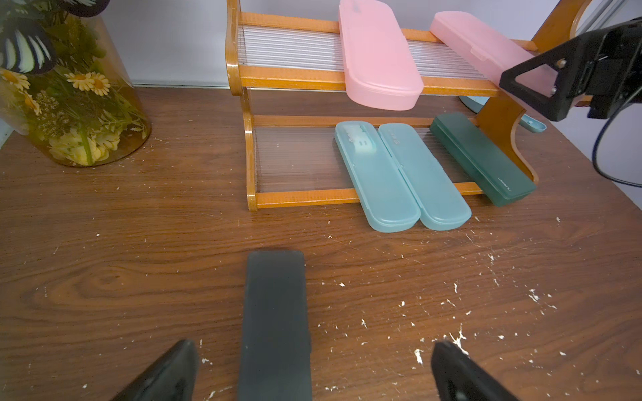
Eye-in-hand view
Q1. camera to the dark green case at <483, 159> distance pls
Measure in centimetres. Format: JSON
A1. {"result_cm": 39.0}

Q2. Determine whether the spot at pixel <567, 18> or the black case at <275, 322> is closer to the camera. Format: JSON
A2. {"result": "black case at <275, 322>"}

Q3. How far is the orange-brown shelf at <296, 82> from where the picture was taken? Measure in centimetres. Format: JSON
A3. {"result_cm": 22.8}

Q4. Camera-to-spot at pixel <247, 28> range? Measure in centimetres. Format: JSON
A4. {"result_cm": 28.5}

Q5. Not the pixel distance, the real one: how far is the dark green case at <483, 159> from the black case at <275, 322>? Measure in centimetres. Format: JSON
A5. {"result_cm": 41.4}

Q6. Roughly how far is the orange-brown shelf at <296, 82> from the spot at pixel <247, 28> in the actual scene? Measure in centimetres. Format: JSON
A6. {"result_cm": 13.1}

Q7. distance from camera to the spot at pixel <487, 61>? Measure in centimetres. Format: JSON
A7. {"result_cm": 28.7}

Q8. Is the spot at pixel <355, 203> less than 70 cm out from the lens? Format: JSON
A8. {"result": true}

